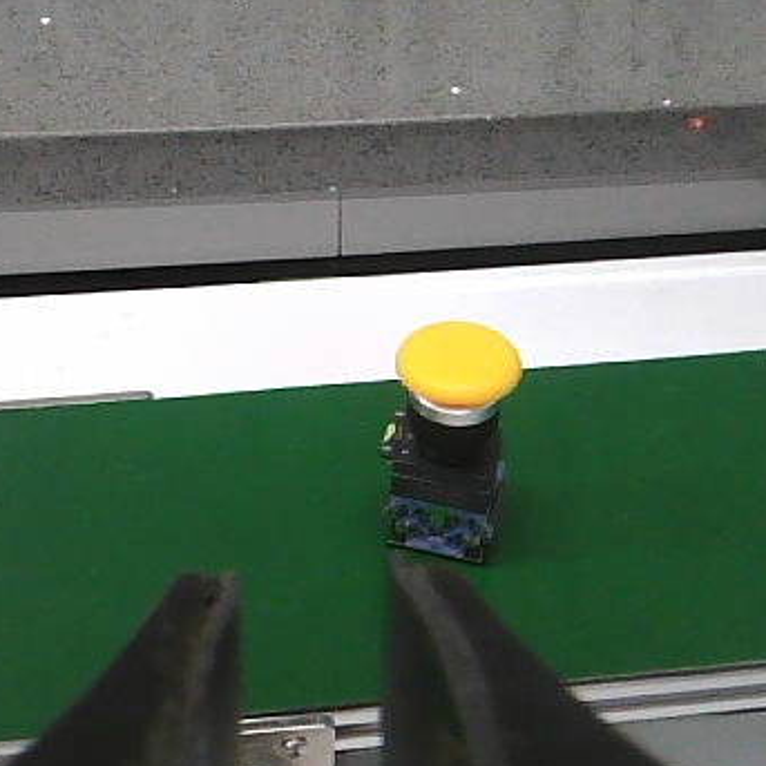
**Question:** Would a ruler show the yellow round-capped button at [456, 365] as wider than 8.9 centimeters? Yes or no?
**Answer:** No.

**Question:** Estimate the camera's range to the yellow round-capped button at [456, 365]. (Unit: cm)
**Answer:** 32.9

